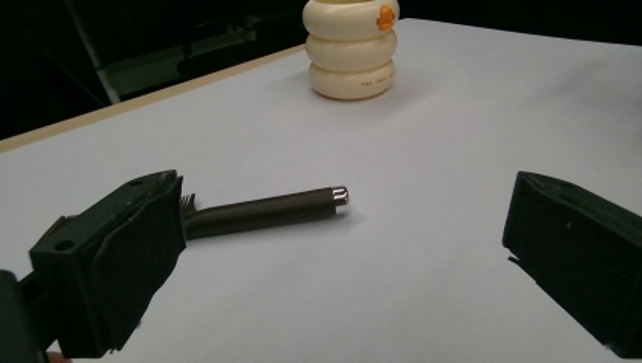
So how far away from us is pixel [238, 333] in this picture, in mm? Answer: 162 millimetres
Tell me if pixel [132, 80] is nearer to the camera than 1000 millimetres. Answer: No
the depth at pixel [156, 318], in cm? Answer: 17 centimetres
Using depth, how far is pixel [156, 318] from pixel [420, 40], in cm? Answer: 56 centimetres
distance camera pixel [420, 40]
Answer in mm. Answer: 553 millimetres
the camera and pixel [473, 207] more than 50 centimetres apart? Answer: No
